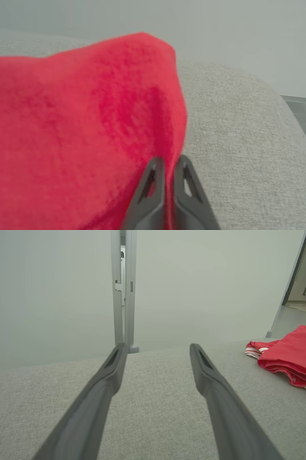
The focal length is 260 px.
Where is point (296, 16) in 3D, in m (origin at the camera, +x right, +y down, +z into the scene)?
(0.303, -0.207, 0.564)

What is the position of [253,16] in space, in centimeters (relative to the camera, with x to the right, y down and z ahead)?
(20.8, -20.2, 55.6)

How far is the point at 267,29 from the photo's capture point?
581mm

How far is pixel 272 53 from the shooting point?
630 millimetres

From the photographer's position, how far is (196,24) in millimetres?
561

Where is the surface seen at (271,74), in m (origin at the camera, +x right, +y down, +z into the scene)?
(0.307, -0.102, 0.680)

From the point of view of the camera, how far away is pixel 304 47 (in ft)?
2.044

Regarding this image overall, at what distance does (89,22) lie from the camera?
54.2 cm

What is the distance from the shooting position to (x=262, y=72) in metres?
0.669

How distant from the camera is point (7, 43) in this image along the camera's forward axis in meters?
0.241

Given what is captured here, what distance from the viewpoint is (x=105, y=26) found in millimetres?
551

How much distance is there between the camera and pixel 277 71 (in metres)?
0.672
